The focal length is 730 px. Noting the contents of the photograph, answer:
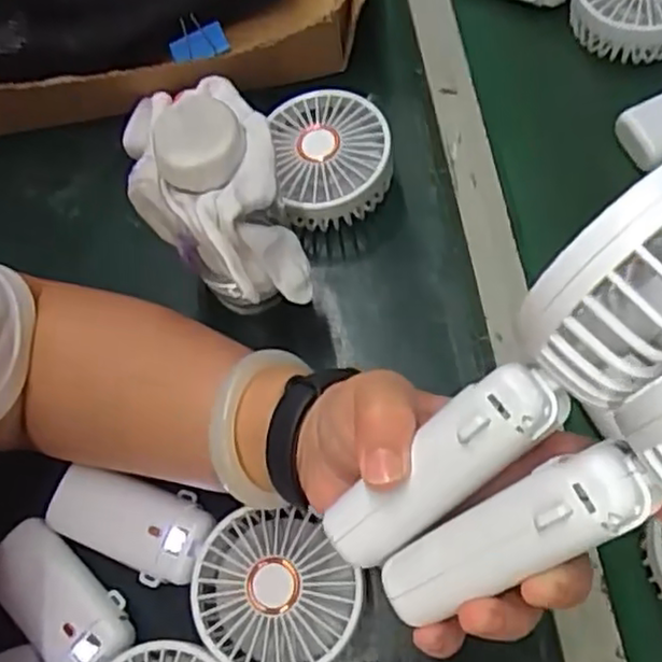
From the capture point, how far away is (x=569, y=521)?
217 mm

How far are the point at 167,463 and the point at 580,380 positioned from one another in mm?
213

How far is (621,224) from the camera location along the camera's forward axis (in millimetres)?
198

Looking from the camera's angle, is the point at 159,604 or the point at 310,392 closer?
the point at 310,392

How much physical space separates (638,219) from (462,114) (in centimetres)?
33.8

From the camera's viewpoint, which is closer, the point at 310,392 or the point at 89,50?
the point at 310,392

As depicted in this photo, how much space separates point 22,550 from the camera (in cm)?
39.9

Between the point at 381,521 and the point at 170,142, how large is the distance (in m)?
0.199

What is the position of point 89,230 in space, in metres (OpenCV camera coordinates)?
(-0.166, -0.069, 0.497)

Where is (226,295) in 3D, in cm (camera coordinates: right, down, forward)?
(-6.6, -2.2, 45.7)

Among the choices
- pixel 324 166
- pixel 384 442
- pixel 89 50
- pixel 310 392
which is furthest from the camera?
pixel 89 50

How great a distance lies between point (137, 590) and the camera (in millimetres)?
393

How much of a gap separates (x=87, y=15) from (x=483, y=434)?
0.420m

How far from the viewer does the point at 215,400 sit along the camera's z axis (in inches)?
13.39

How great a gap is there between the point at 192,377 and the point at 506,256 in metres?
0.227

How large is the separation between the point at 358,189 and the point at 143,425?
19.1cm

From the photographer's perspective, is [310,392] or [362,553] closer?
[362,553]

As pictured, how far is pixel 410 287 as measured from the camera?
0.478m

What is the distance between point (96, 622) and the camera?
37.6 centimetres

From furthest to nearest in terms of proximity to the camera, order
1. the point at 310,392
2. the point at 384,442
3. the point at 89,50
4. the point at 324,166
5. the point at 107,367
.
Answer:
the point at 89,50, the point at 324,166, the point at 107,367, the point at 310,392, the point at 384,442

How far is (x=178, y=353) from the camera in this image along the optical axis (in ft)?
1.185

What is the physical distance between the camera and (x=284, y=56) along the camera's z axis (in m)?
0.475

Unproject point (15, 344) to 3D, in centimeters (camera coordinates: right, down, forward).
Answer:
(-15.9, 0.7, 36.2)
